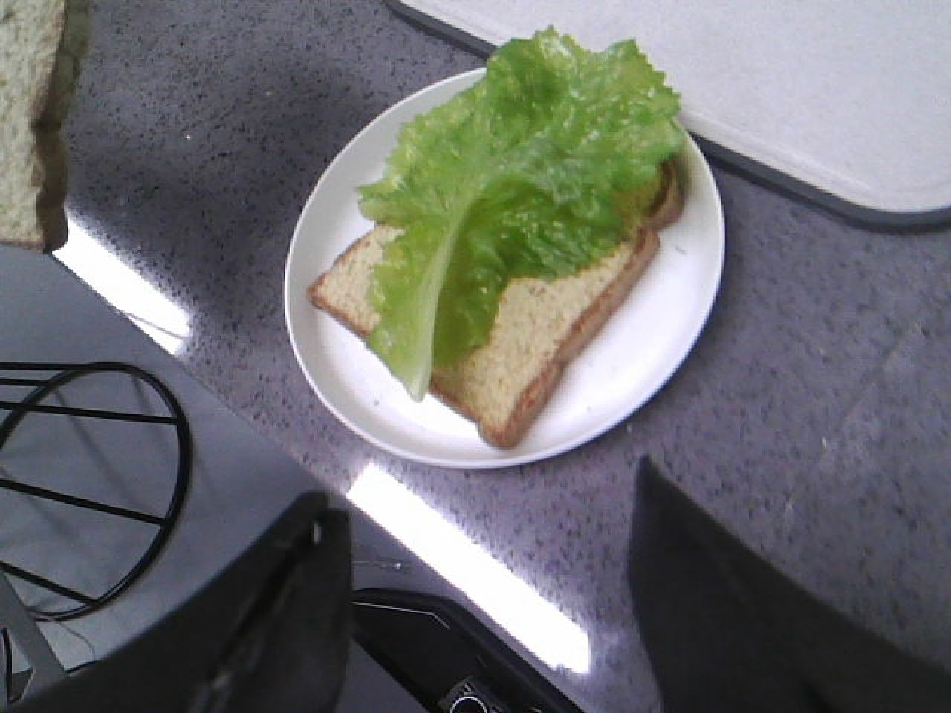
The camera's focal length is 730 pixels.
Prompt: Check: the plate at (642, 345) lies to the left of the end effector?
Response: no

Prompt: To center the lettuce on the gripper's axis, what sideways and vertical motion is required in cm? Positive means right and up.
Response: 1.0, 2.8

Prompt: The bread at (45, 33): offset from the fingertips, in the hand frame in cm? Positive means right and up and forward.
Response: -14.1, 8.0, 15.7

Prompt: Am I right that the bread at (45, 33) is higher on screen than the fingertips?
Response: yes

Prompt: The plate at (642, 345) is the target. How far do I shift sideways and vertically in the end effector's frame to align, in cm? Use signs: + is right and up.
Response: 6.2, -3.0

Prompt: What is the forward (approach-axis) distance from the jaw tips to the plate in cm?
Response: 16.5

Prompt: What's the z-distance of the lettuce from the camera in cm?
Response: 28.3

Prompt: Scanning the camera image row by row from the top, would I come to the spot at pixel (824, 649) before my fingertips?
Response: no

